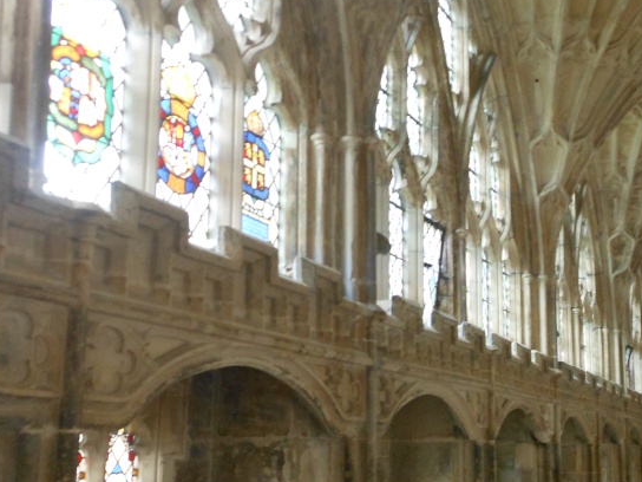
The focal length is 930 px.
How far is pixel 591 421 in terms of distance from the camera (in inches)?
546

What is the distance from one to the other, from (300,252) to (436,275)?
3.04 meters

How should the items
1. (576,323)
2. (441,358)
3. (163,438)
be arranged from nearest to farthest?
(163,438) → (441,358) → (576,323)

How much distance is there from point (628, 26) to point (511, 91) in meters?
1.76

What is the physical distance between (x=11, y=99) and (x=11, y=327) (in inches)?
42.1

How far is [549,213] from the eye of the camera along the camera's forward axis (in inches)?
504

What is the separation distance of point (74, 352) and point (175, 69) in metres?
2.30

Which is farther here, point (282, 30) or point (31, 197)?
point (282, 30)

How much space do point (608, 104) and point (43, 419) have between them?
34.4ft

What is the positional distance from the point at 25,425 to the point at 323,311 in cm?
282

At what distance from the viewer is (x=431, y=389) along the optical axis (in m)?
8.14

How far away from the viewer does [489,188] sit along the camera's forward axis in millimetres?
11348

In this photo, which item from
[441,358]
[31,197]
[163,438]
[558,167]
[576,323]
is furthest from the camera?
[576,323]

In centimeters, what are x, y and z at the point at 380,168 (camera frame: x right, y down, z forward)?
(50, -60, 773)

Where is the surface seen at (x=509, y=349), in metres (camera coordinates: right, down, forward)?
(2.13, 1.22, 10.41)

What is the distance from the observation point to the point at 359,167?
7.20 m

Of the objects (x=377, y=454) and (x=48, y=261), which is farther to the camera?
(x=377, y=454)

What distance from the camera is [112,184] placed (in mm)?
4583

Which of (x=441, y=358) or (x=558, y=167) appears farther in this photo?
(x=558, y=167)

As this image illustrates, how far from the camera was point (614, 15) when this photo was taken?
11859 millimetres

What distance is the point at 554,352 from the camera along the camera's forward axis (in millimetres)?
12482

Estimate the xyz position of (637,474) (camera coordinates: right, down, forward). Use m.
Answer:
(6.09, 4.48, 17.55)

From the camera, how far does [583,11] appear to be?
38.8 ft
